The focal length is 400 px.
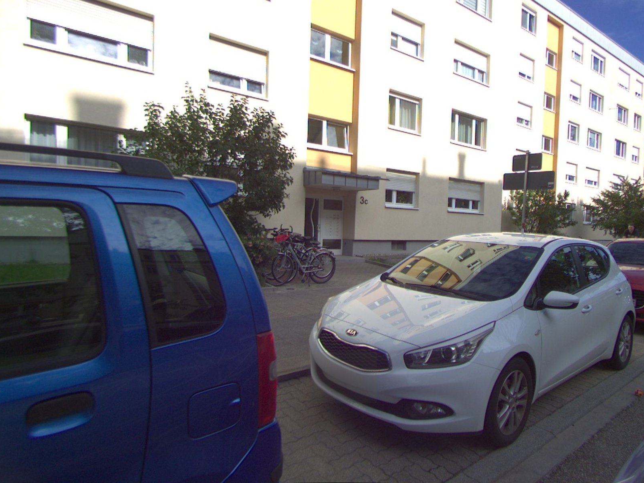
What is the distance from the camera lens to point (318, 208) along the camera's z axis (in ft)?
44.6

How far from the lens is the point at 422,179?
50.2 feet

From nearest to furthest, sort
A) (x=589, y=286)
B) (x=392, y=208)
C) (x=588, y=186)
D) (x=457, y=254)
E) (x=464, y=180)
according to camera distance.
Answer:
(x=589, y=286), (x=457, y=254), (x=392, y=208), (x=464, y=180), (x=588, y=186)

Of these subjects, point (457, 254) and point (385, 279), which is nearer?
point (385, 279)

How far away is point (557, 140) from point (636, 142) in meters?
13.2

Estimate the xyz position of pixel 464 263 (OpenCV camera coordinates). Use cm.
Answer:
(176, 26, 482)

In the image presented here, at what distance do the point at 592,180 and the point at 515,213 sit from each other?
49.0 ft

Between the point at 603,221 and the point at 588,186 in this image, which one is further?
the point at 588,186

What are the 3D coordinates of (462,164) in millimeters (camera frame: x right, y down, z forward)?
(5995, -3139, 16583)

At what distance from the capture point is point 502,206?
18257 millimetres

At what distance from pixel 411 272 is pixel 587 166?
30789mm

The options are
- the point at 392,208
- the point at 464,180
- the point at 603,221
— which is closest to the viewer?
the point at 392,208

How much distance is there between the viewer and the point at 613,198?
24909mm

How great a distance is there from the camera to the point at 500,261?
17.8 ft

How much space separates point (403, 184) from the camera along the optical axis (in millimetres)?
15007

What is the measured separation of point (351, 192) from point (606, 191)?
22.3 meters

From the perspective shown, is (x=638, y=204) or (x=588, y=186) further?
(x=588, y=186)

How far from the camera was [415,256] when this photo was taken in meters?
4.30

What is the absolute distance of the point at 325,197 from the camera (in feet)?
45.1

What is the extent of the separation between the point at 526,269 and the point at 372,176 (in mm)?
9344

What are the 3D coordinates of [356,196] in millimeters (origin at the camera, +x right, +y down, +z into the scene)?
(1212, -1473, 13638)

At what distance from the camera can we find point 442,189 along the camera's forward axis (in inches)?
629

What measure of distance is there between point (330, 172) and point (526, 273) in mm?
8725
